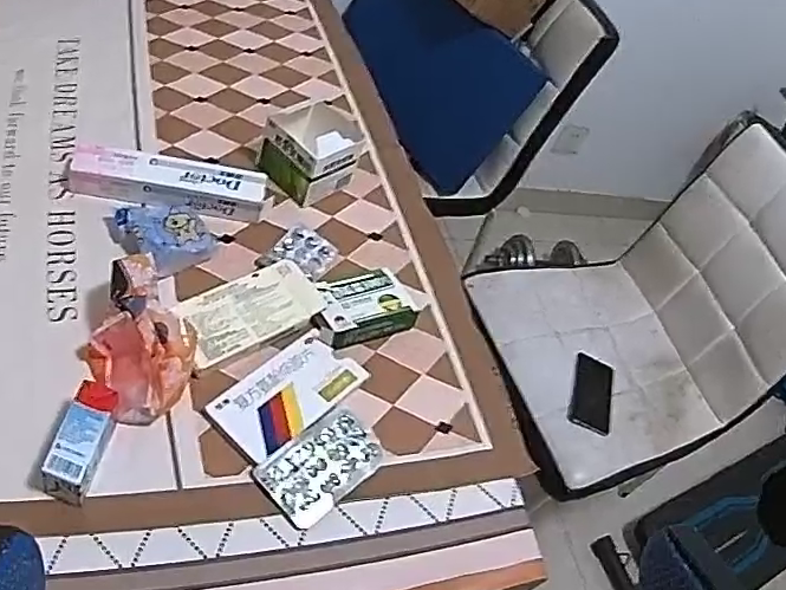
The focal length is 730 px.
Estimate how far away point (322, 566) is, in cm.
56.2
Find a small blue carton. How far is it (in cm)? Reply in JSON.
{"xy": [70, 447], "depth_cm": 51.2}
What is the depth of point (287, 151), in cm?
78.6
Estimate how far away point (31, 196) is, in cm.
71.1
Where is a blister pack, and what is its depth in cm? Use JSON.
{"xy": [322, 468], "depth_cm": 61.4}
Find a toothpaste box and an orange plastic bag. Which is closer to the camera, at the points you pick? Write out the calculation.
Toothpaste box: pixel (168, 179), depth ≈ 74.2 cm
Orange plastic bag: pixel (138, 362), depth ≈ 58.6 cm
Comparison: 58.6 < 74.2
Answer: orange plastic bag
